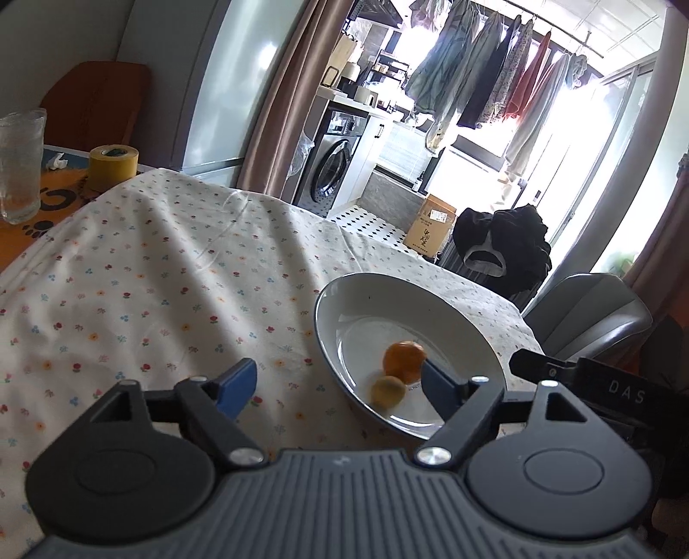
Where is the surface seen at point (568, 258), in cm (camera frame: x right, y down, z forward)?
(96.3, -12.1, 109.0)

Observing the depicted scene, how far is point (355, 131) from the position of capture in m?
1.86

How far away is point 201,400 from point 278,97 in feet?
3.89

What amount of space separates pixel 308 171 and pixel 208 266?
1.45 meters

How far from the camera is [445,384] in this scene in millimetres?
118

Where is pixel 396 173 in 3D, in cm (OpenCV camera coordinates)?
(51.7, -102.3, 273.0)

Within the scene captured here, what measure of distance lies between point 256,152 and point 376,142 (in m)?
1.51

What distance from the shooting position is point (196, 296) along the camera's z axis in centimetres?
25.8

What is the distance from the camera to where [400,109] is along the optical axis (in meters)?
2.41

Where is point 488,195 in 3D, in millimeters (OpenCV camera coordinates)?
(1026, -633, 1971)

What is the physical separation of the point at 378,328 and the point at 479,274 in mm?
1070

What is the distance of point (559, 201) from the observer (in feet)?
4.78

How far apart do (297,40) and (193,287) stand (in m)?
1.06

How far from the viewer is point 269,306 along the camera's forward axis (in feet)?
0.99

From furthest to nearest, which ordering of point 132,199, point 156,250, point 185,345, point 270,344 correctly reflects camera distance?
point 132,199, point 156,250, point 270,344, point 185,345

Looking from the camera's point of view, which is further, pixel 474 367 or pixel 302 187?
pixel 302 187

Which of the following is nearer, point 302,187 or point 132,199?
point 132,199

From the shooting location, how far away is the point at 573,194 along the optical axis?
1.27 m

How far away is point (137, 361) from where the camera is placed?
19.5 cm

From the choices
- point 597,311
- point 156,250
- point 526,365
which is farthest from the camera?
point 597,311

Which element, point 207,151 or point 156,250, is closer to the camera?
point 156,250

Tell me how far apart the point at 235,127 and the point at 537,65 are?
191.1 cm

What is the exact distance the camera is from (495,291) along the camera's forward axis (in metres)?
1.19
